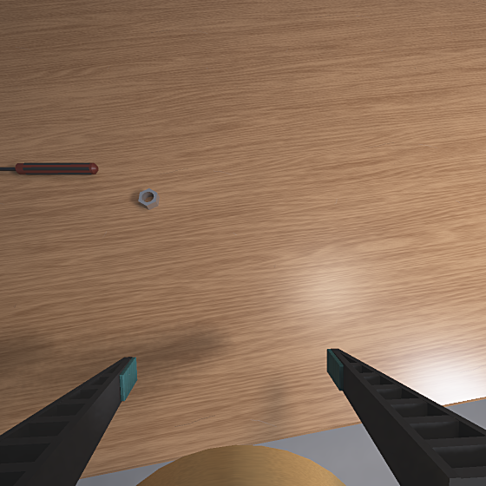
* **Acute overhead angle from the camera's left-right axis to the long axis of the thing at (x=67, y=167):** 1°
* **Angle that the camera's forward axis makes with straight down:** 22°
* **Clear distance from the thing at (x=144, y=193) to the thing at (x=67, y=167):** 0.052 m
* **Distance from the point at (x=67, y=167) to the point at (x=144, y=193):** 0.079 m
